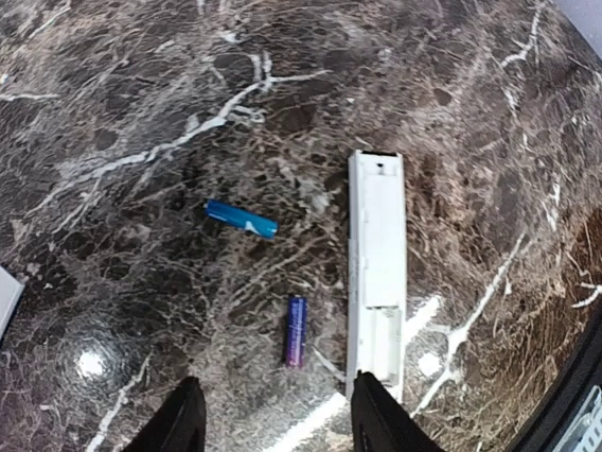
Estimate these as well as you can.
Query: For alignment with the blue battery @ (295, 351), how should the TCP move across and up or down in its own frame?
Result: It's 1.1cm to the right and 7.3cm down in the gripper's frame.
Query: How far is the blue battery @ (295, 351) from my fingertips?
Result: Distance is 11.0cm.
